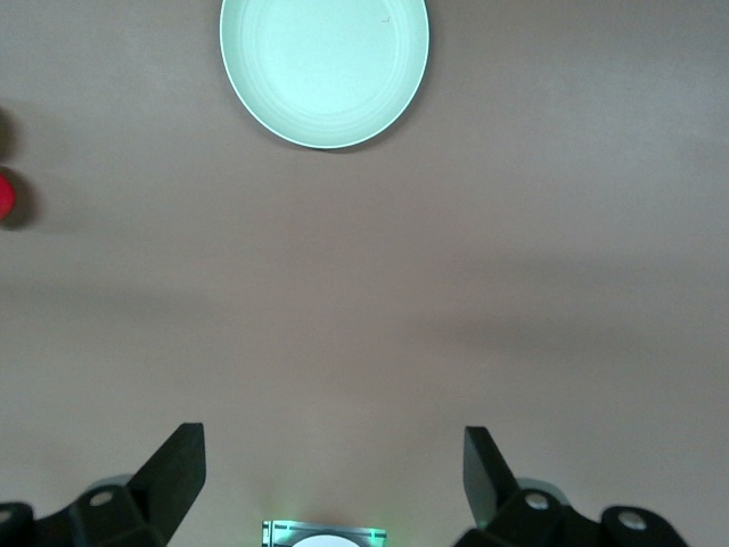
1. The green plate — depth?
49.9 cm
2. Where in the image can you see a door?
No door visible
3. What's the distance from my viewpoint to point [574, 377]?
60.1 cm
